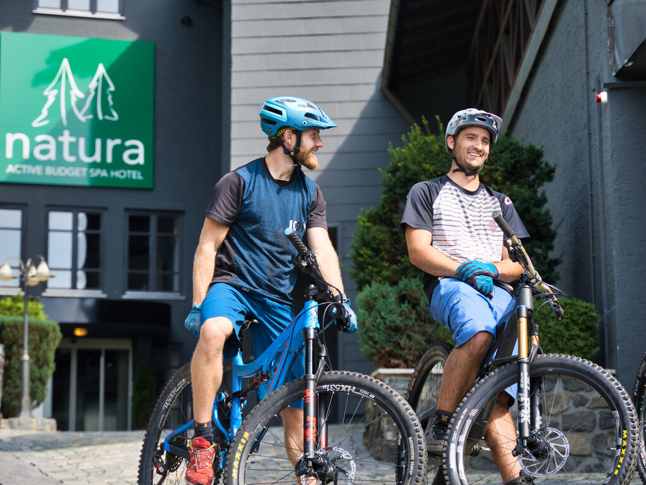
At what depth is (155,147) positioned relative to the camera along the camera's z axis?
26006mm

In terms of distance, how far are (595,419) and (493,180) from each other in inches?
230

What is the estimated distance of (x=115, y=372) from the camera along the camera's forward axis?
2730cm

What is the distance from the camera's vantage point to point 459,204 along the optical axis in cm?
453

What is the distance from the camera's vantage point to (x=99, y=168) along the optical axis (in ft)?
83.4

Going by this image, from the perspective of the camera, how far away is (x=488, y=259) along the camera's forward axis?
14.8ft

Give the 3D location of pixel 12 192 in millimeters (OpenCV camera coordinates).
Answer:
(-7432, -1206, 25357)

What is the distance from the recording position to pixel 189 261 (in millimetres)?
25853

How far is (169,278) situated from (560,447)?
75.8 ft

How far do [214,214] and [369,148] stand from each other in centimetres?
1387

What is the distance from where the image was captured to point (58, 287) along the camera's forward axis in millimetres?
25664

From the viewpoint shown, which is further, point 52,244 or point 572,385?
point 52,244

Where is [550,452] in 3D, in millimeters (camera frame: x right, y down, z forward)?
(850, 785, 3806)

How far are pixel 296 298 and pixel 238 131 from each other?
3.07 metres

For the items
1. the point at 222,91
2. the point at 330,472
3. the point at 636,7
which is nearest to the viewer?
the point at 330,472

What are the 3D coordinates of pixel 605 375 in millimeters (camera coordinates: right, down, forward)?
(1045, 491, 3749)

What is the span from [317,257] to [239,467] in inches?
39.9

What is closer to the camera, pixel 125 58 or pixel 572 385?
pixel 572 385

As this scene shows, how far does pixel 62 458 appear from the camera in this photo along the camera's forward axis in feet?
30.0

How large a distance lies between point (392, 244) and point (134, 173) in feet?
51.9

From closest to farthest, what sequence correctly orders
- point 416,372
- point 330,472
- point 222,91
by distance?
1. point 330,472
2. point 416,372
3. point 222,91

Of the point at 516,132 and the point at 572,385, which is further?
the point at 516,132

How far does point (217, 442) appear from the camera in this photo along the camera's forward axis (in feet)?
13.7
